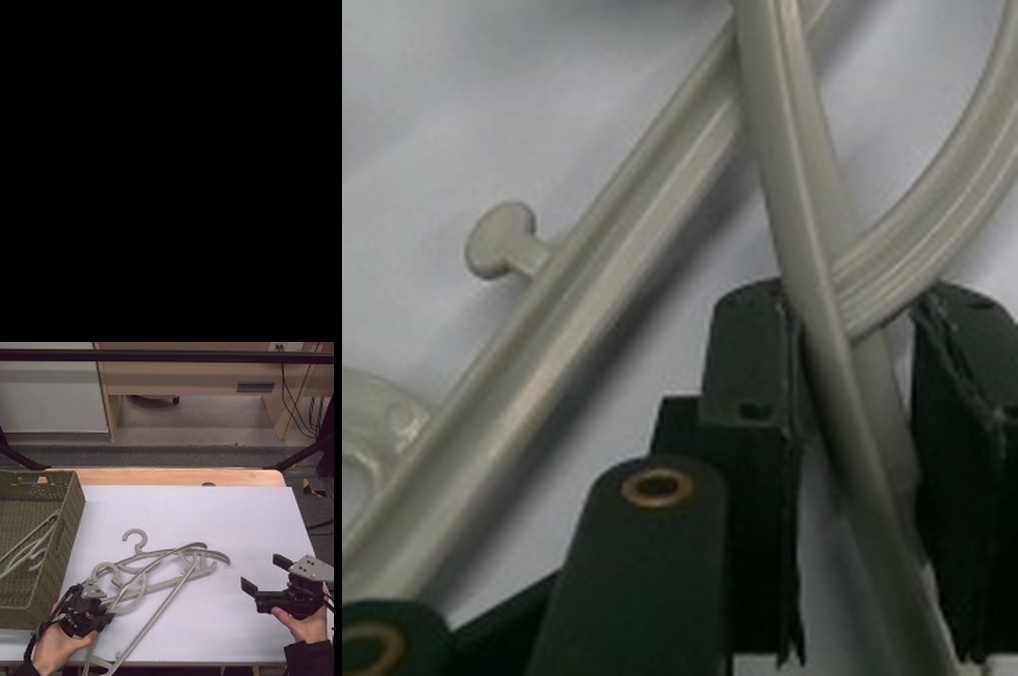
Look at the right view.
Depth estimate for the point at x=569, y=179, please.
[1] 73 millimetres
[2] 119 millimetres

[2] 119 millimetres

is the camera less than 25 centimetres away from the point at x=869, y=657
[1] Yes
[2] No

[1] Yes

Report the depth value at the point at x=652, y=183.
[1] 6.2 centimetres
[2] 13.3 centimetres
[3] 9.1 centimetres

[3] 9.1 centimetres

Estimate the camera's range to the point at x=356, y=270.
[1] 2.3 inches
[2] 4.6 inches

[2] 4.6 inches

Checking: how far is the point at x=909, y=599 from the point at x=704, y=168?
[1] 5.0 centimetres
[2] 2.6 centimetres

[1] 5.0 centimetres

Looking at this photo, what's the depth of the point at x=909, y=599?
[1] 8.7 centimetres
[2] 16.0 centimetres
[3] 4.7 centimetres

[1] 8.7 centimetres

